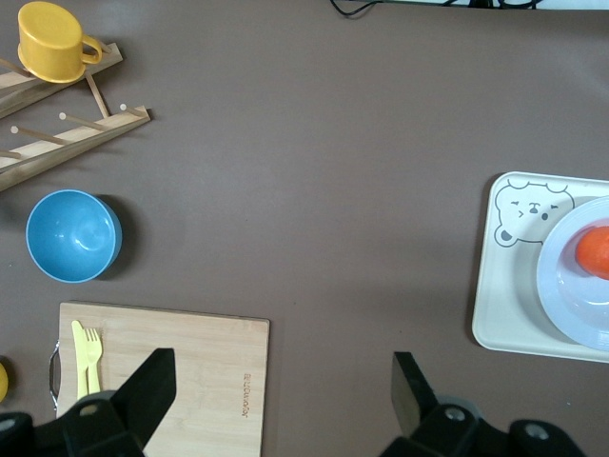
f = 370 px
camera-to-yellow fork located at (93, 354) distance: 575 mm
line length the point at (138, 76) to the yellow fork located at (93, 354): 440 mm
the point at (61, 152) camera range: 549 mm
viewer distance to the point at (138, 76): 566 mm
